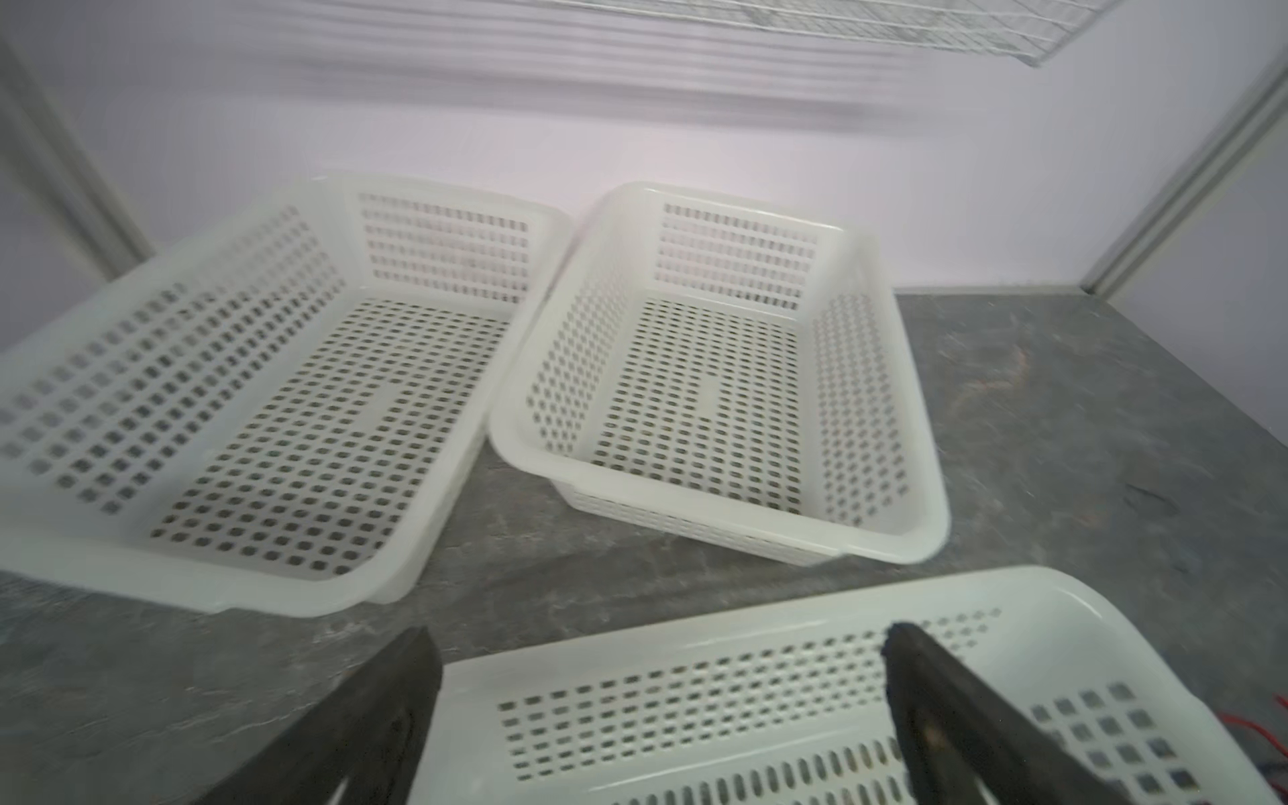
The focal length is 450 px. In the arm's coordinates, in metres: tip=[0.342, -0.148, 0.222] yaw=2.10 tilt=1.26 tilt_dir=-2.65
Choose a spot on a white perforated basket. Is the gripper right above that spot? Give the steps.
White perforated basket: at (726, 708)
Going straight down, the gripper lands at: (604, 796)
Gap right in the image ≈ 0.057 m
Gap up in the image ≈ 0.027 m
Image right, in the arm's axes = (cos(yaw), sin(yaw)) = (cos(2.10), sin(2.10)) = (-0.505, 0.863)
Image up, in the arm's axes = (-sin(yaw), cos(yaw)) = (-0.863, -0.505)
Move = gap right * image right + gap up * image up = 0.057 * (-0.505, 0.863) + 0.027 * (-0.863, -0.505) = (-0.052, 0.036) m
New position = tip + move = (0.342, -0.148) + (-0.052, 0.036) = (0.290, -0.112) m
Distance to move = sqrt((-0.052)^2 + 0.036^2) = 0.063 m
Lined up (within 0.02 m)? 0.063 >= 0.02, so no
